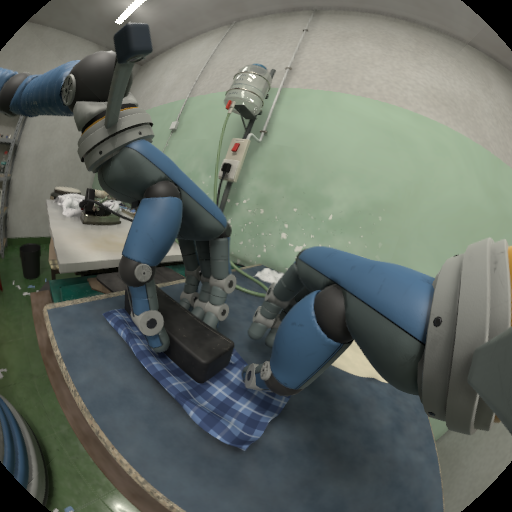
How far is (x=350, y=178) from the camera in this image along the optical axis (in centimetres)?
67.6

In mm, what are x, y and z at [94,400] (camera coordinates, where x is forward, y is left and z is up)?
(107, 155, -138)

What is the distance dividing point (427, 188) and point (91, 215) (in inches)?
51.66

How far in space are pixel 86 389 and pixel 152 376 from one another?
0.264 feet

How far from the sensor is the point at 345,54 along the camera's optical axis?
0.578 meters

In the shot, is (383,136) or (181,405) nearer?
(181,405)

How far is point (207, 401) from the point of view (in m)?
0.168

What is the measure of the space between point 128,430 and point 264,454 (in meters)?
0.127

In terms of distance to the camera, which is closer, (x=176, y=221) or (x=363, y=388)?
(x=176, y=221)

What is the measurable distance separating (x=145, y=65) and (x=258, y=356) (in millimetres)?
3312

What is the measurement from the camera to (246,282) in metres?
0.573

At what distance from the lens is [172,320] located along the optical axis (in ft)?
0.739

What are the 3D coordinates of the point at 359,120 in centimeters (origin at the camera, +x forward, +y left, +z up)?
(62.5, -44.3, 58.0)

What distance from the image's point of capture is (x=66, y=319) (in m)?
0.174

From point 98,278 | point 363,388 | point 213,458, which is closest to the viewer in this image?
point 213,458

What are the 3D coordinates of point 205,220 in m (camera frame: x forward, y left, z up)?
(0.213, 0.056, 0.040)

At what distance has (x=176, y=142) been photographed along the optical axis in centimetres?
109.1

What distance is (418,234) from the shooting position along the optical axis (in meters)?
0.570

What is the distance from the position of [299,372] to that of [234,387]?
0.424ft

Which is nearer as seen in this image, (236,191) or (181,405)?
(181,405)

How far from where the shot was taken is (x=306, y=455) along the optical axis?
4.82 inches

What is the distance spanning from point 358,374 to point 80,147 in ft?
1.629

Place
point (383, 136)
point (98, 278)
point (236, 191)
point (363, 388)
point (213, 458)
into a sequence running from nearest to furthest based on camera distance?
point (213, 458) → point (363, 388) → point (98, 278) → point (383, 136) → point (236, 191)
